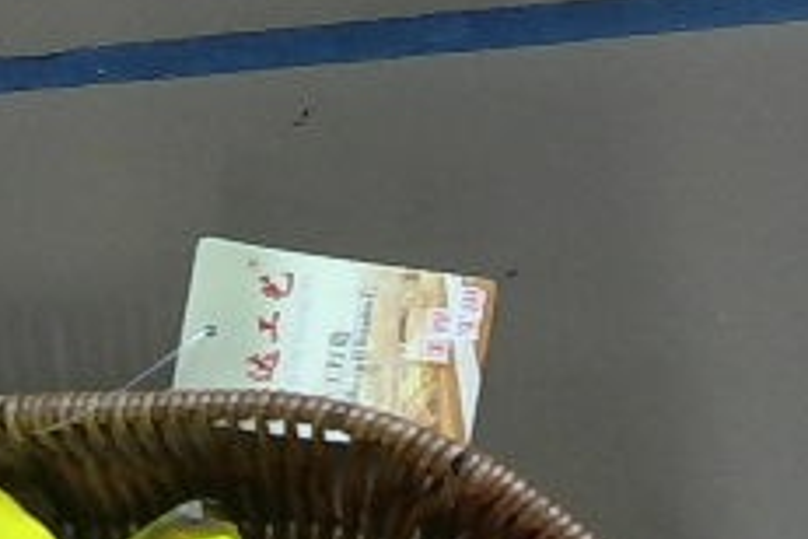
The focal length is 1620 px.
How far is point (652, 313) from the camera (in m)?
0.389
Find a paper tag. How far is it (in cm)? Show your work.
Pixel: (386, 337)
Edge pixels: (188, 308), (481, 361)
Size in pixels = √((481 − 188)² + (361 − 308)²) = 298 px
Physical size ≈ 7.1 cm
Distance = focal length × physical size / size in pixels = 1620 × 7.1 / 298 = 38.6 cm
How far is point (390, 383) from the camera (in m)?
0.384
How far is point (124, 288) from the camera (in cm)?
40.8
